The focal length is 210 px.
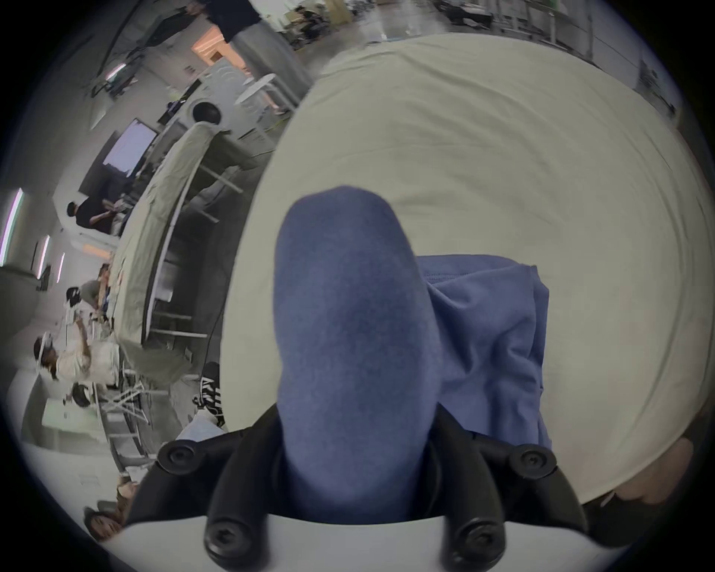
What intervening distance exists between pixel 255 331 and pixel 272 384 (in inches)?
2.81

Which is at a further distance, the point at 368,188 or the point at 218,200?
the point at 218,200

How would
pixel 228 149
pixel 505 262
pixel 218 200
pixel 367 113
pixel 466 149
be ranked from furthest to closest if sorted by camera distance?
pixel 218 200 → pixel 228 149 → pixel 367 113 → pixel 466 149 → pixel 505 262

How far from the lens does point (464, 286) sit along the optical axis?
0.428 feet

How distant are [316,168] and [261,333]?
24.3 centimetres

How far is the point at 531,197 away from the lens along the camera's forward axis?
15.4 centimetres

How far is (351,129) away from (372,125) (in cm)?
3.5

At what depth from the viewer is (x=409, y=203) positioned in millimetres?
205

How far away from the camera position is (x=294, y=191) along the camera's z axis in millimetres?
284

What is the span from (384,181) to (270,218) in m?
0.17

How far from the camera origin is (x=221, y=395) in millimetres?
247

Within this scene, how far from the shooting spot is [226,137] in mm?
873

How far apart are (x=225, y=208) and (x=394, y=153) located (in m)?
1.48

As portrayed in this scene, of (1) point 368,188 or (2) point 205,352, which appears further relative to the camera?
(2) point 205,352

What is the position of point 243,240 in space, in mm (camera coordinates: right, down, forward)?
(-182, -74, 302)

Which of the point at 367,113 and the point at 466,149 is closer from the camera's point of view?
the point at 466,149

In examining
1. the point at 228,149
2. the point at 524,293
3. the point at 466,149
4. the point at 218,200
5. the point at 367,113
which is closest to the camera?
the point at 524,293

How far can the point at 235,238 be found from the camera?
43.75 inches

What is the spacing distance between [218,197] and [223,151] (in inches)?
21.10

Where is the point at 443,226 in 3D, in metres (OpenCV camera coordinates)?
(0.082, -0.058, 0.186)

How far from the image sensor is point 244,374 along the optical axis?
0.24 metres

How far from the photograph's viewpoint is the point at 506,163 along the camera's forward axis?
6.74 inches

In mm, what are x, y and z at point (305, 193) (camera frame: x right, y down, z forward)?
(-72, -130, 271)
